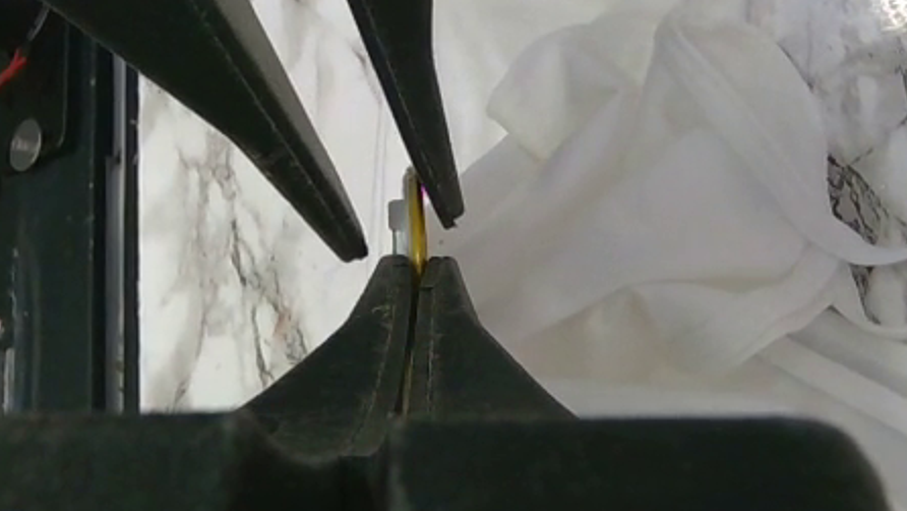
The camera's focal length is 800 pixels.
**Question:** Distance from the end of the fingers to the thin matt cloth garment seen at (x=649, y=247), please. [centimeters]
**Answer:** 6.7 centimetres.

